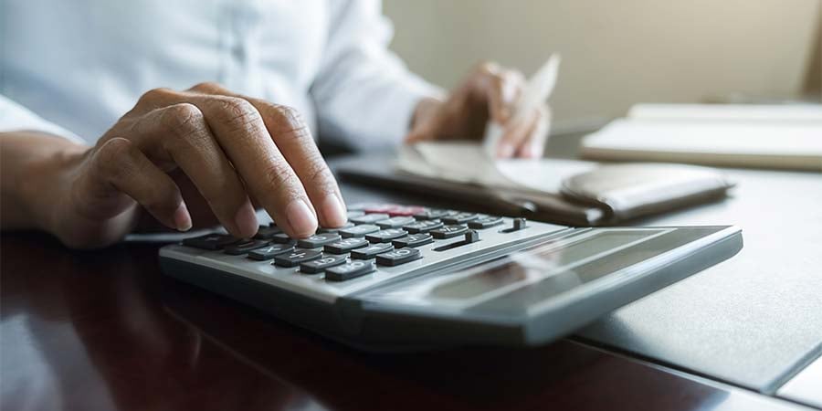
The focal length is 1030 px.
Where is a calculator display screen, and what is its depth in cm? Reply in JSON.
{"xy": [532, 272], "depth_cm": 30.3}
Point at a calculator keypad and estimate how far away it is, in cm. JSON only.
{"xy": [358, 242], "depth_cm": 35.6}
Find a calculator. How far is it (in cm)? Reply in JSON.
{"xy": [447, 272], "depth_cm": 31.8}
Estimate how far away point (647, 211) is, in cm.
46.4
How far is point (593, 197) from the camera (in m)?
0.446
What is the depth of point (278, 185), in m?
0.374
